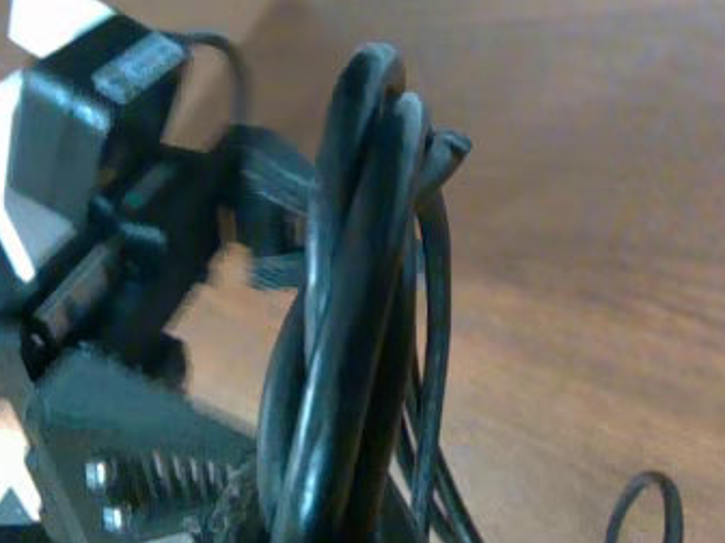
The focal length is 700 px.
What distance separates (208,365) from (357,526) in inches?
24.48

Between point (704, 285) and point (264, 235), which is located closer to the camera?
point (264, 235)

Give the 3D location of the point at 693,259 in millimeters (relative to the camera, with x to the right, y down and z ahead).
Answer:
(205, -8, 444)

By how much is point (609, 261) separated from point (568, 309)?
0.138ft

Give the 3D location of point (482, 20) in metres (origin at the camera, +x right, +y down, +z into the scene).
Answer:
(0.123, -0.259, 0.714)

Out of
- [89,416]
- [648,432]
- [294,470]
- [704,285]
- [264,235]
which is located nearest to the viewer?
[294,470]

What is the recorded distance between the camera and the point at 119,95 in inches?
6.18

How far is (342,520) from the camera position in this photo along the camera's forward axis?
0.071 m

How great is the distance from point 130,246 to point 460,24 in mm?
608

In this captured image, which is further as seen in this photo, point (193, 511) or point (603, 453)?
point (603, 453)

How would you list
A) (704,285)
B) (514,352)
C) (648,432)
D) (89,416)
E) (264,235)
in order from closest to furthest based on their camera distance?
(89,416) → (264,235) → (648,432) → (704,285) → (514,352)

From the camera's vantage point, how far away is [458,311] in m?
0.531

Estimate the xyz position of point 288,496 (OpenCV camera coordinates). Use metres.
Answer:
(-0.008, 0.022, 0.071)

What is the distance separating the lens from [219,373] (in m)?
0.654

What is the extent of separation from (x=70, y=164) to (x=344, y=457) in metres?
0.128

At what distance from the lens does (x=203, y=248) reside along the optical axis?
25.0 cm

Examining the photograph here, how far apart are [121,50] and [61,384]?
8.2 centimetres

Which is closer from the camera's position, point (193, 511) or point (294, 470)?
point (294, 470)

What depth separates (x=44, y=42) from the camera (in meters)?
0.157

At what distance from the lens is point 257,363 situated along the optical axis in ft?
2.068

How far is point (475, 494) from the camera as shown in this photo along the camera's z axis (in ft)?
1.465

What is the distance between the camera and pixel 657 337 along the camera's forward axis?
432 mm

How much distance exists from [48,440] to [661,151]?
46.1 centimetres
